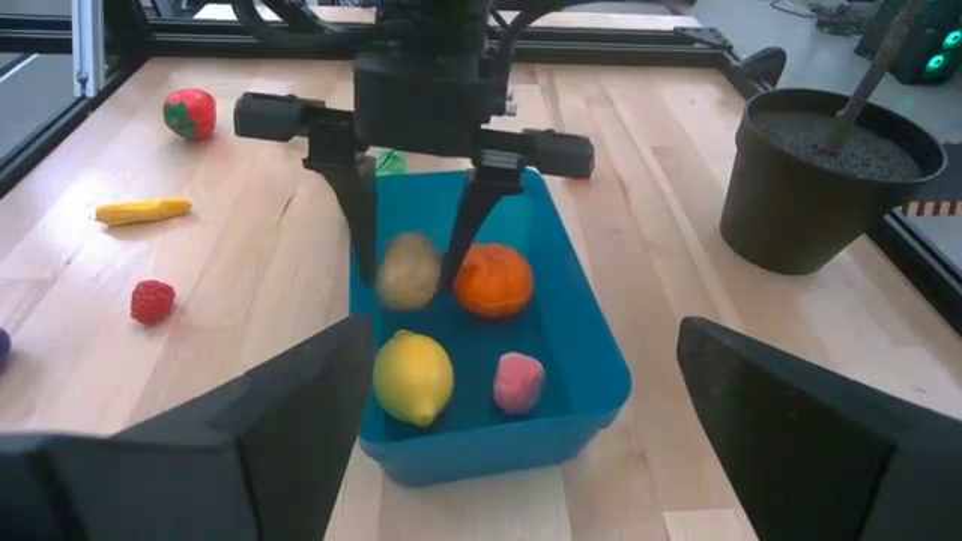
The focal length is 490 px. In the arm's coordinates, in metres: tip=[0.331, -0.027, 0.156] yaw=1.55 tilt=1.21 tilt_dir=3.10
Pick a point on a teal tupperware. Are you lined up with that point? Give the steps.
Teal tupperware: at (577, 325)
Where the gripper would land if lowered straight down: below the picture
Gap right in the picture ≈ 0.051 m
Gap up in the picture ≈ 0.118 m
Picture right, in the arm's axes = (cos(yaw), sin(yaw)) = (cos(1.55), sin(1.55)) = (0.021, 1.000)
Picture up, in the arm's axes = (-sin(yaw), cos(yaw)) = (-1.000, 0.021)
Move = gap right * picture right + gap up * picture up = 0.051 * (0.021, 1.000) + 0.118 * (-1.000, 0.021) = (-0.117, 0.053) m
Target = tip + move = (0.331, -0.027) + (-0.117, 0.053) = (0.214, 0.026) m
Length of the move = sqrt((-0.117)^2 + 0.053^2) = 0.128 m
Lined up (within 0.02 m)? 0.128 >= 0.02, so no
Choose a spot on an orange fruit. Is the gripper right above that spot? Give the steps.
Orange fruit: at (493, 281)
Where the gripper would land if lowered straight down: below the picture
Gap right in the picture ≈ 0.004 m
Gap up in the picture ≈ 0.152 m
Picture right, in the arm's axes = (cos(yaw), sin(yaw)) = (cos(1.55), sin(1.55)) = (0.021, 1.000)
Picture up, in the arm's axes = (-sin(yaw), cos(yaw)) = (-1.000, 0.021)
Move = gap right * picture right + gap up * picture up = 0.004 * (0.021, 1.000) + 0.152 * (-1.000, 0.021) = (-0.152, 0.007) m
Target = tip + move = (0.331, -0.027) + (-0.152, 0.007) = (0.179, -0.020) m
Length of the move = sqrt((-0.152)^2 + 0.007^2) = 0.152 m
Lined up (within 0.02 m)? 0.152 >= 0.02, so no
